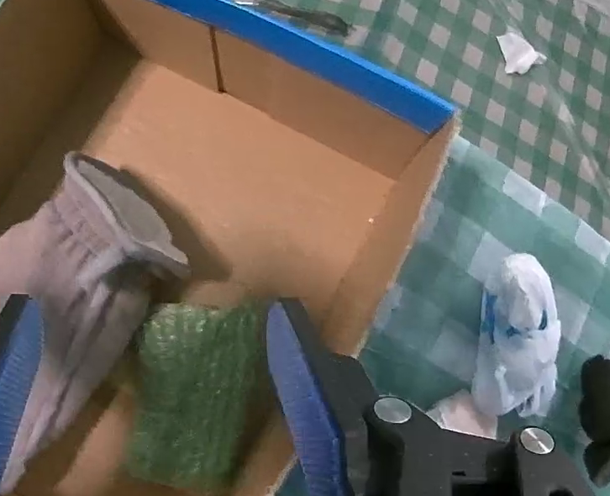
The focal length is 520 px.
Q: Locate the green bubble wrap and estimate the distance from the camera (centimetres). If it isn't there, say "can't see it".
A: <194, 392>, 27.4 centimeters
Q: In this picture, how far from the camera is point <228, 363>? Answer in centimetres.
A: 28.0
